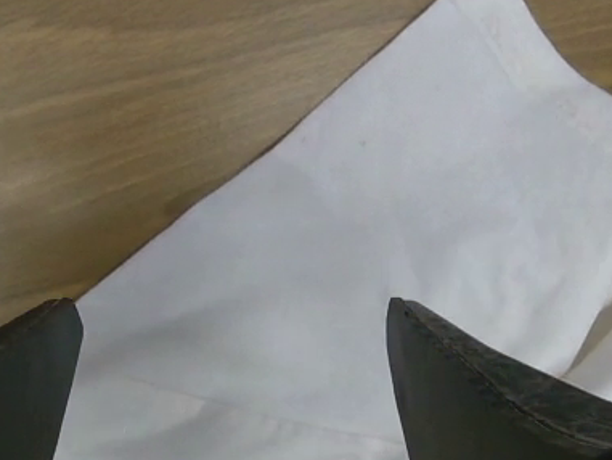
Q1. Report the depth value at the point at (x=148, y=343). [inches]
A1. 8.0

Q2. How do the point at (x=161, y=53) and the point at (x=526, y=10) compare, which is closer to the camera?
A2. point at (x=161, y=53)

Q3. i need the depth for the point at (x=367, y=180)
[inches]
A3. 8.7

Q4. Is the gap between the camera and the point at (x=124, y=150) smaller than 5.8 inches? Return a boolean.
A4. False

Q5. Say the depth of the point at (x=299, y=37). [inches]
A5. 8.4

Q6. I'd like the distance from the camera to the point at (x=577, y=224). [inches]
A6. 8.9

